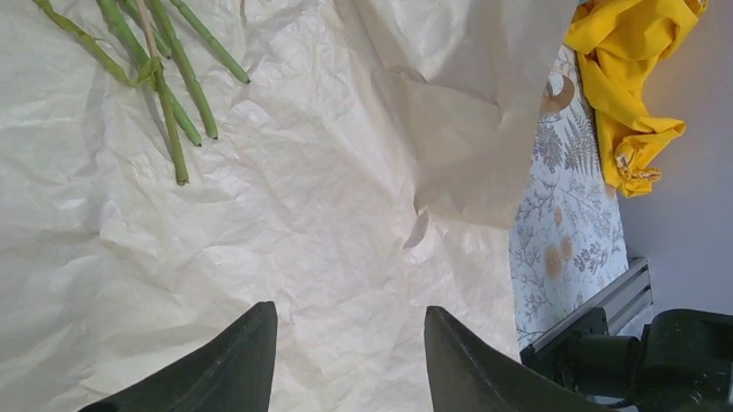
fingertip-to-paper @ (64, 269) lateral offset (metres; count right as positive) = -0.116
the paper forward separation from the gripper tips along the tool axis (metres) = 0.039
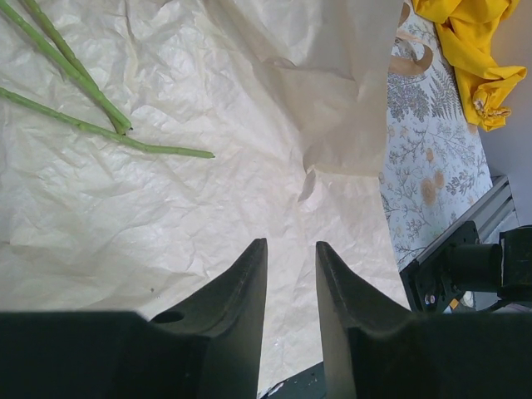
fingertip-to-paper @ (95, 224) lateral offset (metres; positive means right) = -0.121
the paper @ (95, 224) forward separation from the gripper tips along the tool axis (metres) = 0.047
